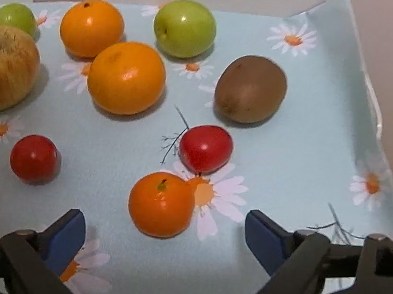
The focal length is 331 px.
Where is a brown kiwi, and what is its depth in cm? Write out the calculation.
Pixel: (250, 88)
Edge pixels: (216, 84), (285, 96)
Span in pixels = √((285 − 216)² + (96 − 84)²) = 70 px
True span ≈ 5.1 cm
Depth = focal length × true span ÷ span in pixels = 331 × 5.1 ÷ 70 = 24.1 cm
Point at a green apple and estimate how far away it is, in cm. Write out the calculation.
Pixel: (185, 28)
Edge pixels: (153, 32), (215, 27)
Span in pixels = √((215 − 153)² + (32 − 27)²) = 62 px
True span ≈ 5.5 cm
Depth = focal length × true span ÷ span in pixels = 331 × 5.5 ÷ 62 = 29.4 cm
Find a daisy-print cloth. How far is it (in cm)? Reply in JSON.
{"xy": [292, 149], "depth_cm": 22.4}
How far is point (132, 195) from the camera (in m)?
0.18
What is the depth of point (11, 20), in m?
0.29
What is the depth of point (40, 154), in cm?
20.0
